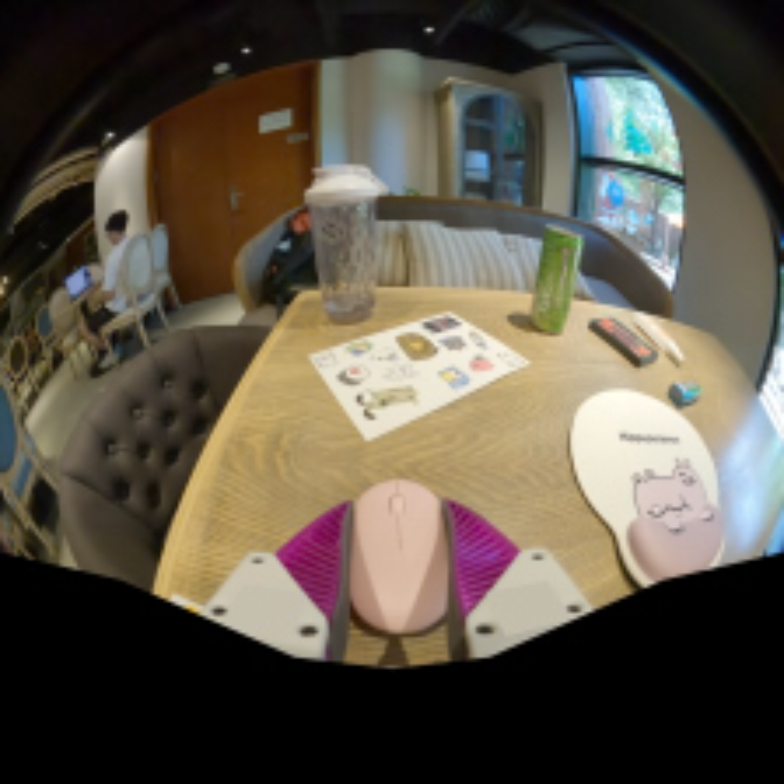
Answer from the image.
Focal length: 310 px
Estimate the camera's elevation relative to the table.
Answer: roughly 19.5 cm
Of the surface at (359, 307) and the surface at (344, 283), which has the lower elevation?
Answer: the surface at (359, 307)
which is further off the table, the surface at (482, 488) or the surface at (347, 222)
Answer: the surface at (347, 222)
